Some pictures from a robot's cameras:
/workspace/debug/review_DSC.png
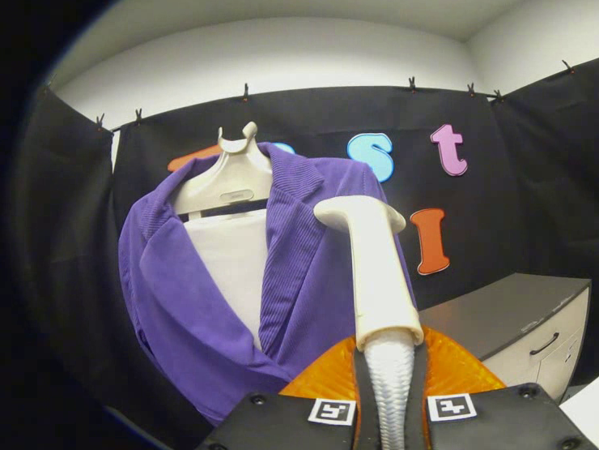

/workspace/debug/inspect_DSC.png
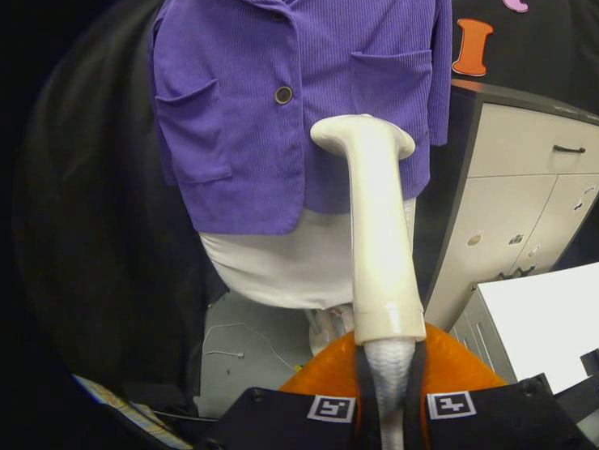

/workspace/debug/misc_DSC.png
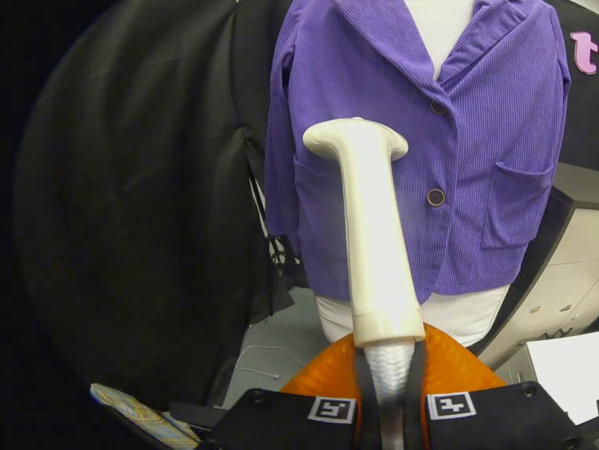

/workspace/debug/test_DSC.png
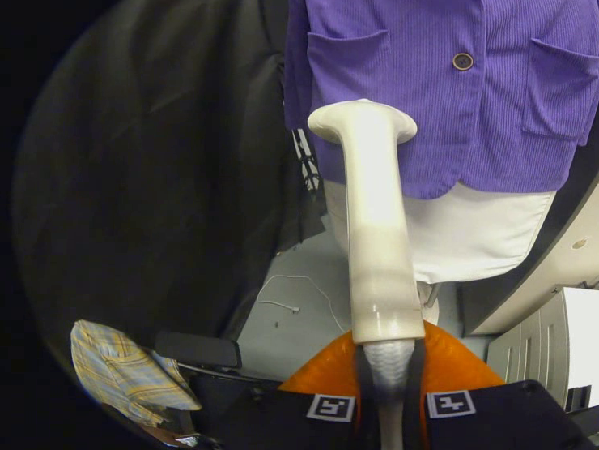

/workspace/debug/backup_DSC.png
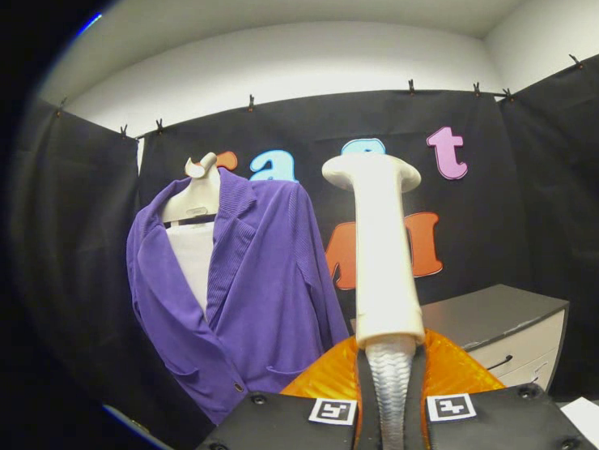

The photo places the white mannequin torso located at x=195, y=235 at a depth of 51.9 centimetres.
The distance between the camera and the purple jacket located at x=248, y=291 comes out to 47.2 centimetres.
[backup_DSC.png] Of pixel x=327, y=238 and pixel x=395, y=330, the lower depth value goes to pixel x=395, y=330.
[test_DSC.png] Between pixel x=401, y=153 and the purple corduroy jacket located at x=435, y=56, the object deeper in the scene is pixel x=401, y=153.
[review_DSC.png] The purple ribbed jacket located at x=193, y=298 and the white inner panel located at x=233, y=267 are 7.9 centimetres apart.
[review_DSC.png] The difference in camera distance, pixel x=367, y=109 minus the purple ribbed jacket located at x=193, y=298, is 81.7 centimetres.
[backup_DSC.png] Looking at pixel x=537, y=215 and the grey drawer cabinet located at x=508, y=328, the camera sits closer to the grey drawer cabinet located at x=508, y=328.
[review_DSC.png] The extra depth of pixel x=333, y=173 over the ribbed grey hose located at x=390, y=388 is 33.2 centimetres.
